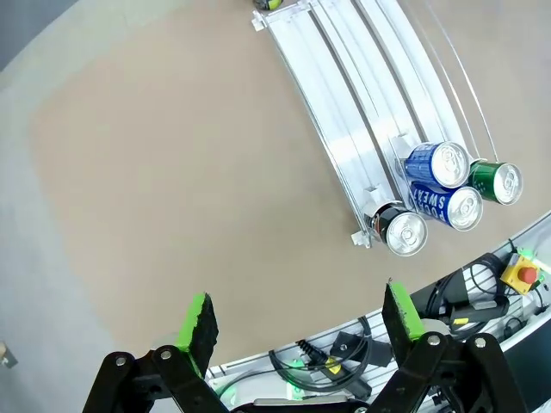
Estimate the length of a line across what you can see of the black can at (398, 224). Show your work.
Physical span ≈ 4.8 cm
Opposite edges: (383, 242), (411, 211)
Span in pixels = √((411 - 383)² + (242 - 211)²) = 42 px
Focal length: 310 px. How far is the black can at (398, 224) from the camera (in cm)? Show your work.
Depth = focal length · physical span / span in pixels = 310 · 4.8 / 42 = 35.4 cm
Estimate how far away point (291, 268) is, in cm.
48.4
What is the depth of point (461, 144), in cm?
43.1
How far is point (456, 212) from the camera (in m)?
0.315
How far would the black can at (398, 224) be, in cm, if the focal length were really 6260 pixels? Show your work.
Depth = focal length · physical span / span in pixels = 6260 · 4.8 / 42 = 715.4 cm
